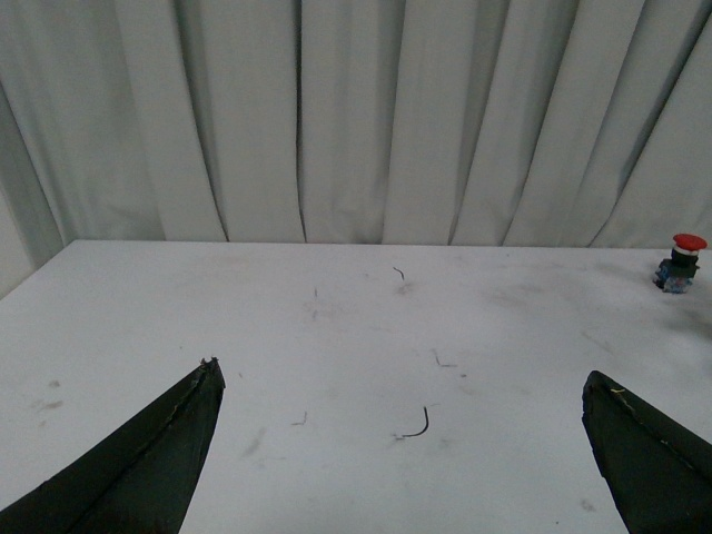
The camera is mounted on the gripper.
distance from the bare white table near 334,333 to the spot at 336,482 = 19.2 cm
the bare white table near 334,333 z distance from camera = 51.8 cm
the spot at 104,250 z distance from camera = 67.2 cm
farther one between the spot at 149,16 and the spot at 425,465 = the spot at 149,16
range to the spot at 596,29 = 50.8 cm
